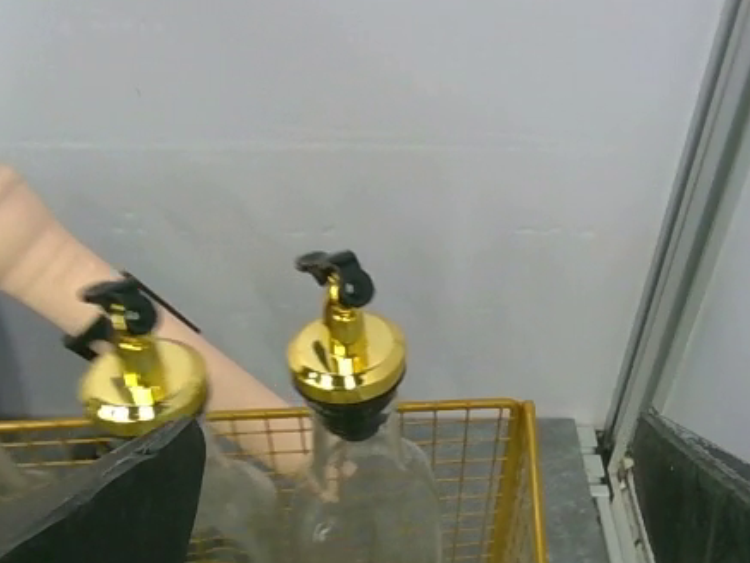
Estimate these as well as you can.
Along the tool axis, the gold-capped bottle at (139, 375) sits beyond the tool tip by 4 centimeters.
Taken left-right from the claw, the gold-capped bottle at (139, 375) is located 8 centimeters left.
